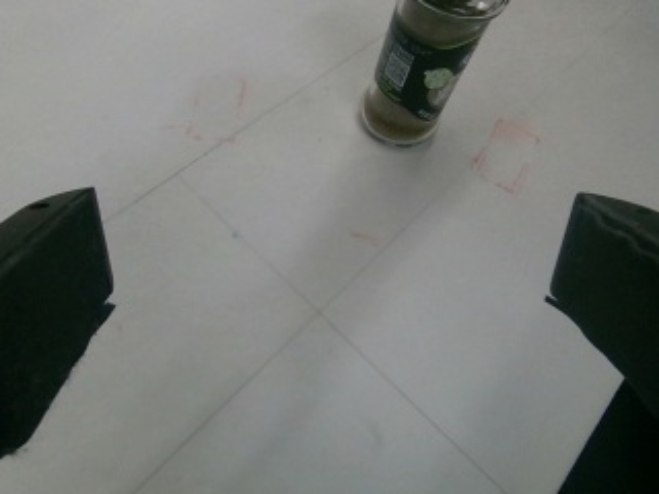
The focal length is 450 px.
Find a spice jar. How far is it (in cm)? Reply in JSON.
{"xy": [437, 25], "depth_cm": 16.6}
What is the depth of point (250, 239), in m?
0.191
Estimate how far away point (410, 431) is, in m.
0.161
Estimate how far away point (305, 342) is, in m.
0.173
